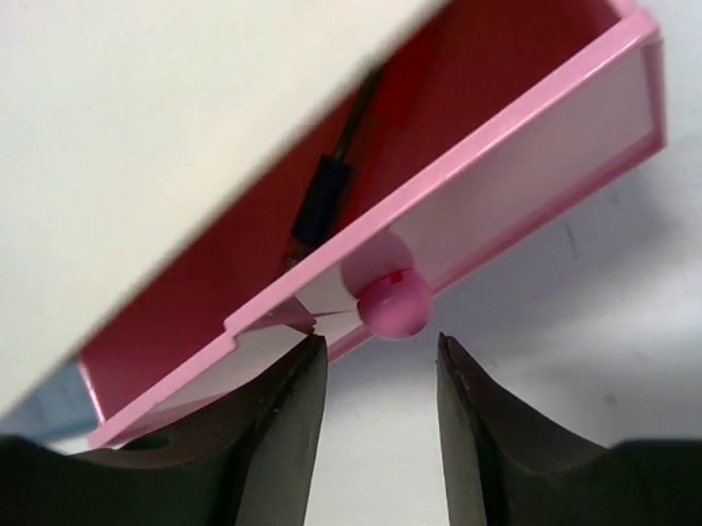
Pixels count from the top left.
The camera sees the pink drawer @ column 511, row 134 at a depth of 9.4cm.
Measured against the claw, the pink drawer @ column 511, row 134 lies right.
